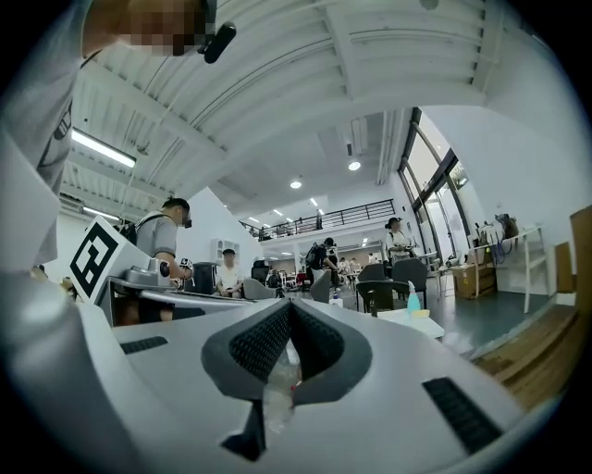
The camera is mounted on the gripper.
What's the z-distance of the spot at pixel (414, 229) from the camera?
4.30 m
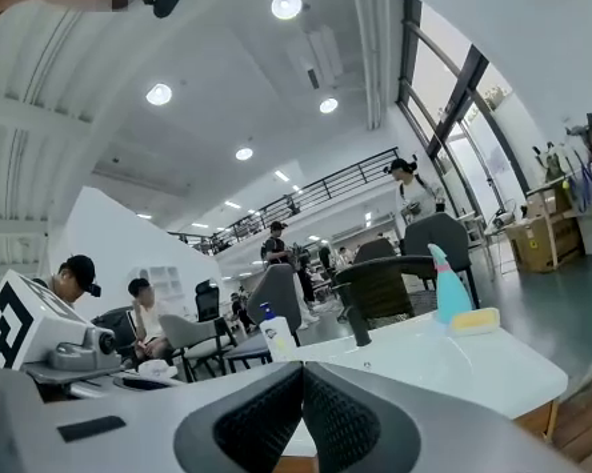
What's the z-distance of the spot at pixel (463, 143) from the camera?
3.00 m
